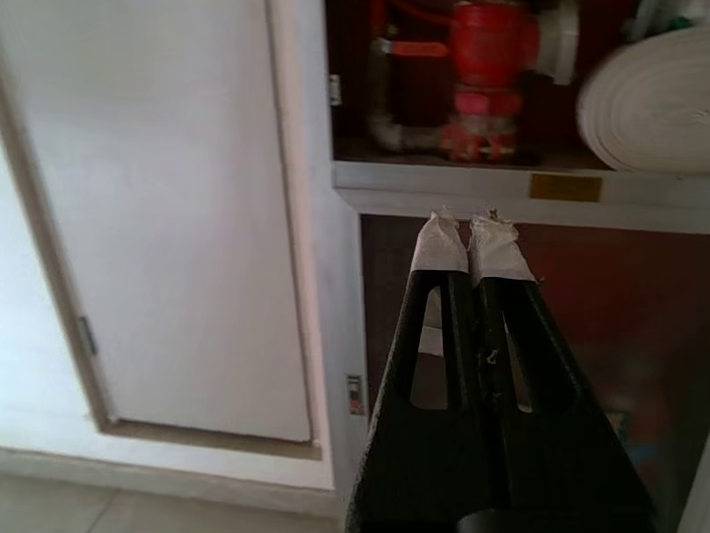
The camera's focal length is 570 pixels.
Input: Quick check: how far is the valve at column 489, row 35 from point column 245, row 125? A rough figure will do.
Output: 0.49 metres
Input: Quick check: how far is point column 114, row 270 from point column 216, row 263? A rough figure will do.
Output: 0.24 metres
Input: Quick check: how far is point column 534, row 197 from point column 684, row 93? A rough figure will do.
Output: 0.22 metres
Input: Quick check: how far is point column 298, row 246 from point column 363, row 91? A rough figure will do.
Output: 0.40 metres
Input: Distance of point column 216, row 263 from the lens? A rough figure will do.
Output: 1.19 metres
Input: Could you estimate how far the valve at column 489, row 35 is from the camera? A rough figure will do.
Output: 0.69 metres
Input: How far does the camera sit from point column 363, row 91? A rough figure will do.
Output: 0.81 metres
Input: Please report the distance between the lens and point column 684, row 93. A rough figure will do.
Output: 0.66 metres
